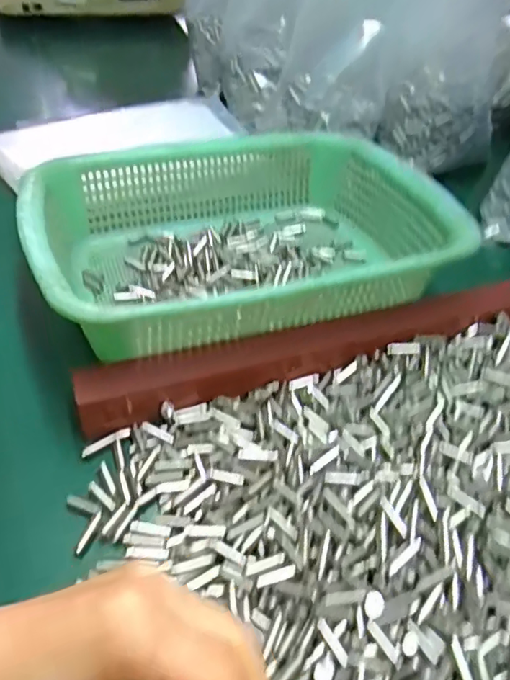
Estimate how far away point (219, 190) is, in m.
0.383
